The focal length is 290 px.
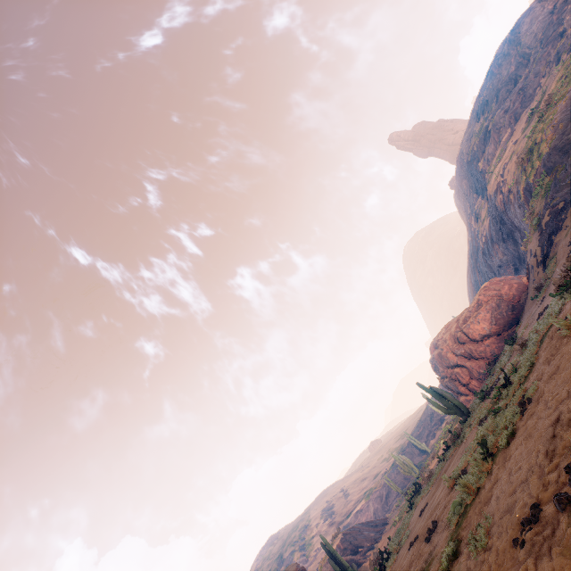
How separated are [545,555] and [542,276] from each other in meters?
21.1

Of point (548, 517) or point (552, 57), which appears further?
point (552, 57)

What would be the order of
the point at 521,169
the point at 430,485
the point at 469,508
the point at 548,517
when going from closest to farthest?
the point at 548,517 < the point at 469,508 < the point at 430,485 < the point at 521,169

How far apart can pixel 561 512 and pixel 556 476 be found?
1.91 feet

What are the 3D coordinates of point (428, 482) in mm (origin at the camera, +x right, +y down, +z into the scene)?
(7684, 10557, 15320)

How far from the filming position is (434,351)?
26422 mm

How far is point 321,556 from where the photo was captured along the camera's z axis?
4975 centimetres

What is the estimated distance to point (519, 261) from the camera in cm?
3684

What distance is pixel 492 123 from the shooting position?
46875 millimetres

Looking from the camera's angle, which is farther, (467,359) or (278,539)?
(278,539)

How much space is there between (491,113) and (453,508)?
213ft

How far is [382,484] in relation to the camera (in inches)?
2099

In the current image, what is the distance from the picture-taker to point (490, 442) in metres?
6.89

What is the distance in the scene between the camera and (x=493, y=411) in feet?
27.1

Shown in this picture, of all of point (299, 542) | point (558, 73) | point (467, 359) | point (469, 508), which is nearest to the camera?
point (469, 508)

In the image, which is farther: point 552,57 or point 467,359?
point 552,57

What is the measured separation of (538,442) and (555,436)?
60 centimetres

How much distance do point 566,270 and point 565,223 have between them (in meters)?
11.0

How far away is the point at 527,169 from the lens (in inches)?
955

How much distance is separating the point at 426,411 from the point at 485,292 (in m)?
50.0

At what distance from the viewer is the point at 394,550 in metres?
12.4

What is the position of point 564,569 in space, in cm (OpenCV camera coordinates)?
(220, 224, 225)

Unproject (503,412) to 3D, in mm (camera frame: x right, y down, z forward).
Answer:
(5766, 3361, 7547)
